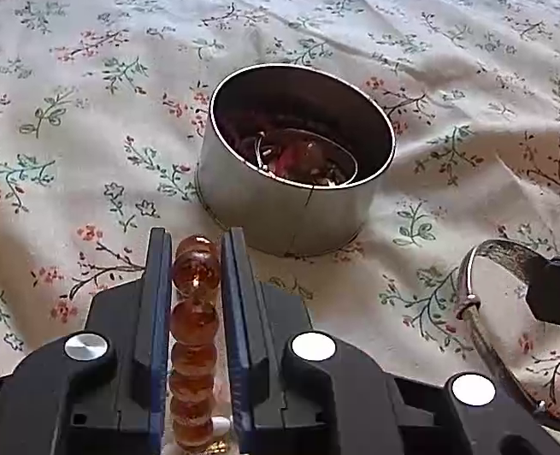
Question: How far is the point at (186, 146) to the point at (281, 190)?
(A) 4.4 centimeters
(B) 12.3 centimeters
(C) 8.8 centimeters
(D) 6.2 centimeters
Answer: C

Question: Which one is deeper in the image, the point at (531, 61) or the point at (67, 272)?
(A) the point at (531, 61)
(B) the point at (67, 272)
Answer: A

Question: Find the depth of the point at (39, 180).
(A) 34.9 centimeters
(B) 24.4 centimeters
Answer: B

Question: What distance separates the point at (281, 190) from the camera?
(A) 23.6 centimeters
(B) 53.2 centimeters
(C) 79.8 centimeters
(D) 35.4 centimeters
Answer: A

